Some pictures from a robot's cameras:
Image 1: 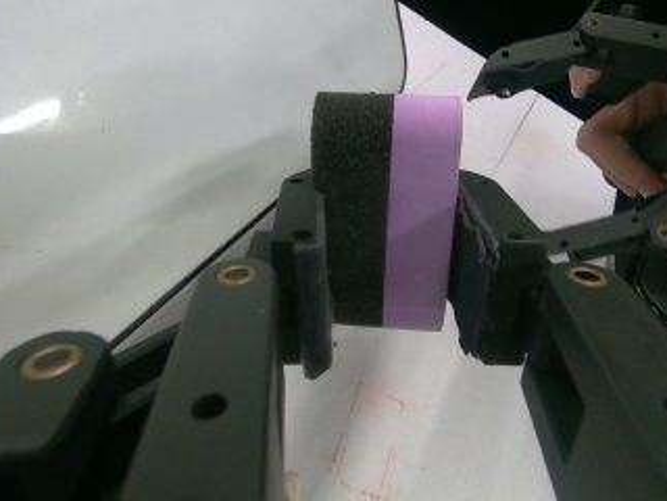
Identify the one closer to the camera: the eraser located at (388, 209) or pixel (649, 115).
The eraser located at (388, 209)

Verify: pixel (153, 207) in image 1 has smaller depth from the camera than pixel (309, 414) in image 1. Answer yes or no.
Yes

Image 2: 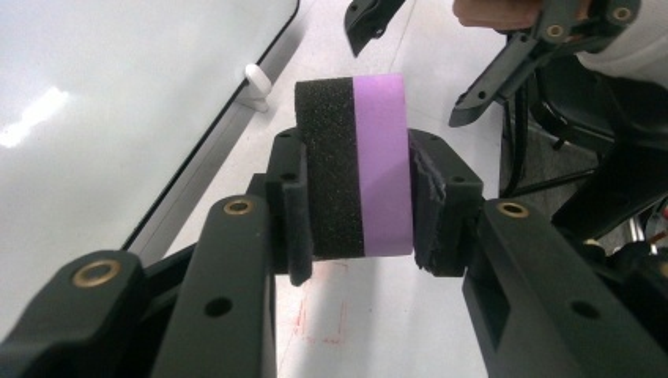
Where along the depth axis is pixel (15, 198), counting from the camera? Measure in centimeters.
Around 12.5 cm

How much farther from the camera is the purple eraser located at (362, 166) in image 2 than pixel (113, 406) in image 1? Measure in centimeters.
4.1 cm

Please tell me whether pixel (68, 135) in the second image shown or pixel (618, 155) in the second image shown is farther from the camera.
Pixel (618, 155) in the second image shown

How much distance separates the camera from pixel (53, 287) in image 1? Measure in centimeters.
Around 13.9 cm

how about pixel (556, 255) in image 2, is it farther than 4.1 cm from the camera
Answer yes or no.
Yes

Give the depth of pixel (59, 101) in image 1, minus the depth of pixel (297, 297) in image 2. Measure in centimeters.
-5.3 cm

